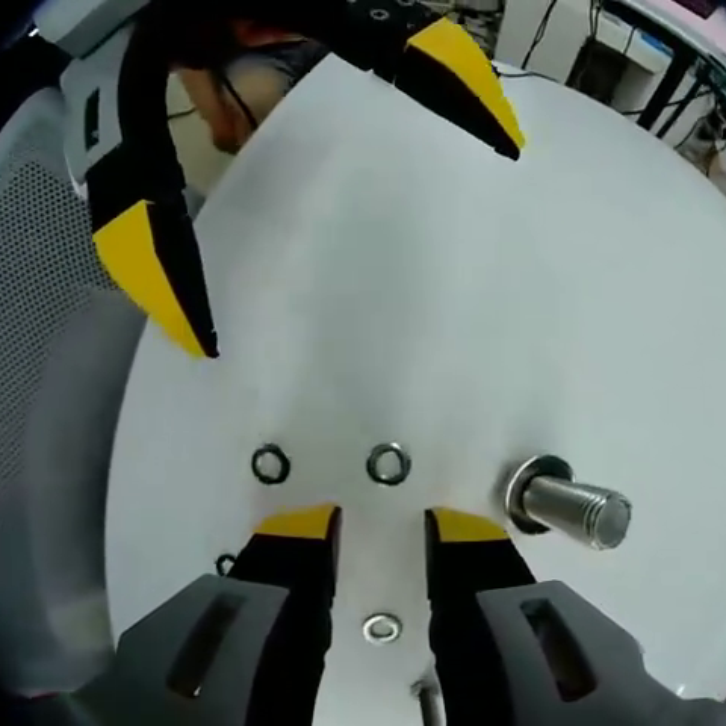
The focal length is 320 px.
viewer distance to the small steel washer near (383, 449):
14 cm
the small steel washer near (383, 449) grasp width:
2 cm
